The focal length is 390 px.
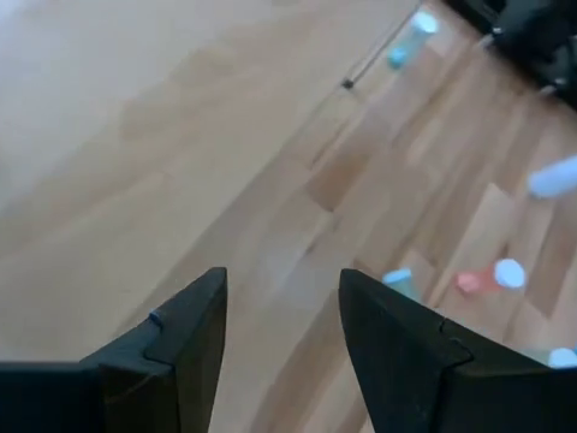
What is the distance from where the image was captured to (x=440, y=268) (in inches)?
16.71

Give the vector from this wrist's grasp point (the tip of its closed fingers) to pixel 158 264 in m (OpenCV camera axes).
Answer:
(-0.065, 0.004, 0.078)

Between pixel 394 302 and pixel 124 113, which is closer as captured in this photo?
pixel 394 302

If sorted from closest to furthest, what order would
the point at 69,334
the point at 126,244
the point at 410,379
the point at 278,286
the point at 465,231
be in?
1. the point at 410,379
2. the point at 69,334
3. the point at 126,244
4. the point at 278,286
5. the point at 465,231

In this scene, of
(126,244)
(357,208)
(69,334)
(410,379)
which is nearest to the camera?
(410,379)

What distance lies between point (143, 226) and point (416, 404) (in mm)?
158

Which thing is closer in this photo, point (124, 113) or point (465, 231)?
point (124, 113)

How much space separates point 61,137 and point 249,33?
0.13 metres

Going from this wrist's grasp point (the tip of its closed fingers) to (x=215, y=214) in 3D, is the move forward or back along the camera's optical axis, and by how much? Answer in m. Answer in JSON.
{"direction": "forward", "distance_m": 0.096}

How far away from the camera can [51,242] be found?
0.17 meters

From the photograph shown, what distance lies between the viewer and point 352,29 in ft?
0.92

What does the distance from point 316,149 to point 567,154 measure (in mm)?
363

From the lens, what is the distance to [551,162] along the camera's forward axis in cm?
53.0

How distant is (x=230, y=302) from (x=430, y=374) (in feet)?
0.95

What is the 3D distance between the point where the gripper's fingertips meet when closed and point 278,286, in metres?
0.25

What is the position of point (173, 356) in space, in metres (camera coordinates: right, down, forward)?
(-0.018, 0.022, 0.059)

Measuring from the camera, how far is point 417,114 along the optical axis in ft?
1.58

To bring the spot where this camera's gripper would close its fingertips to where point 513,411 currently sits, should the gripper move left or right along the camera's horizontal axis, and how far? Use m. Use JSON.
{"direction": "right", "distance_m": 0.026}

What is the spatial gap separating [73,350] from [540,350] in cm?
46.0

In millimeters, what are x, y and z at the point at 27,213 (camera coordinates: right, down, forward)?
(-125, -2, 175)

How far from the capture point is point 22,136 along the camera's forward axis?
184 mm

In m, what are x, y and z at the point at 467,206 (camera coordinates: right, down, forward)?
(0.203, -0.012, 0.462)

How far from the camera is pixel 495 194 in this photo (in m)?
0.48

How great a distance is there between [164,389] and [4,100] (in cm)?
20.4

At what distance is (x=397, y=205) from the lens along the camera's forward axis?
431mm

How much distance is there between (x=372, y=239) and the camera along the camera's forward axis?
1.336ft

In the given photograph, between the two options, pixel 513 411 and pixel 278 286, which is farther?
pixel 278 286
